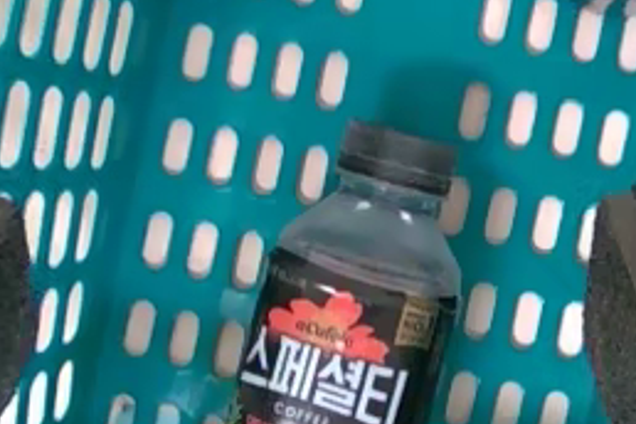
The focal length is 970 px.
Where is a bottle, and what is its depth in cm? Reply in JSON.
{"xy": [343, 343], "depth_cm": 30.0}
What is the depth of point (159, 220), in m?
0.373
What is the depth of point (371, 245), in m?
0.308
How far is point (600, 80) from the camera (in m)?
0.366
